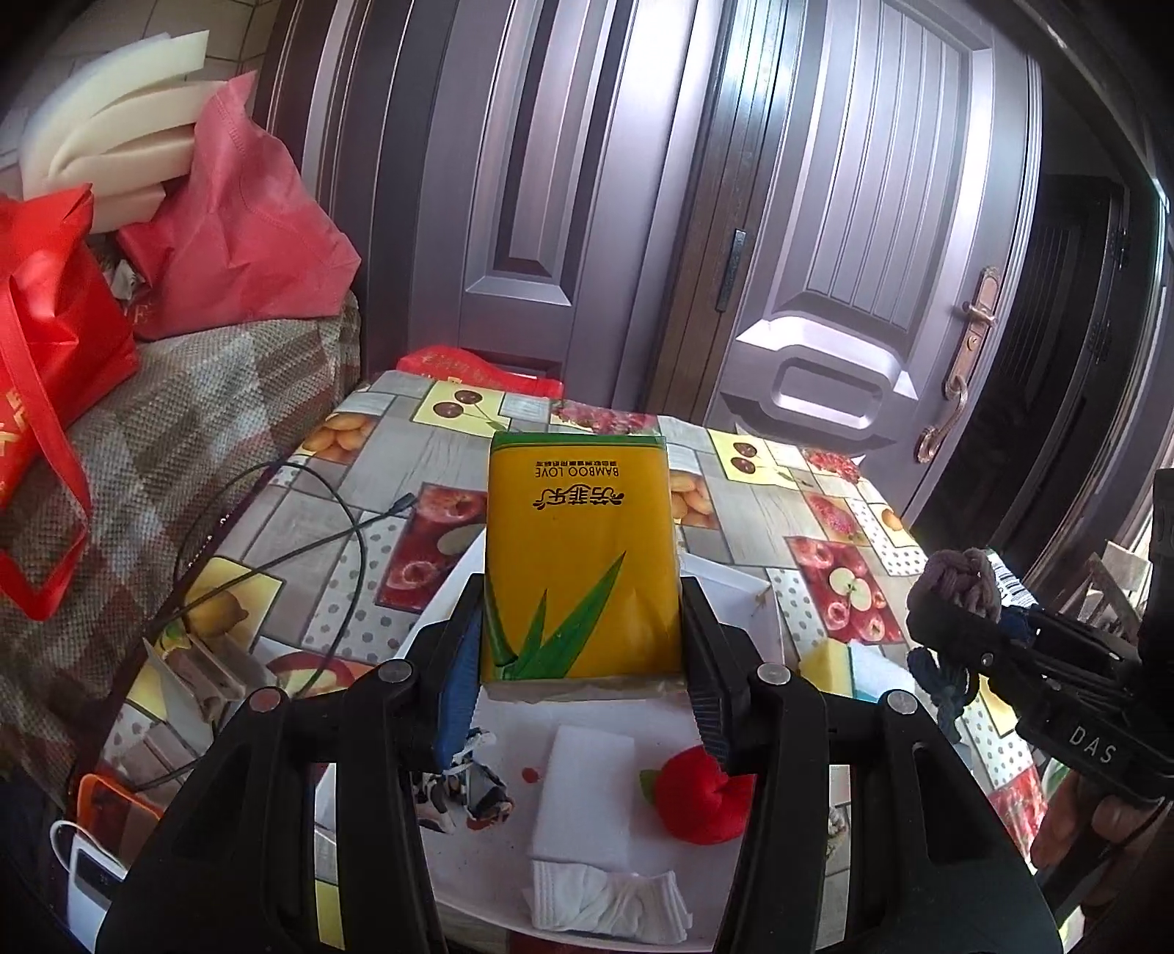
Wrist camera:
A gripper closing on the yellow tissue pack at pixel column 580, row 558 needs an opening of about two inches.
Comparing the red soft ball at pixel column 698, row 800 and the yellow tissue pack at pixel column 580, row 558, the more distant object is the red soft ball.
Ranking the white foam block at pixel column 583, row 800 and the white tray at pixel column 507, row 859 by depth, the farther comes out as the white foam block.
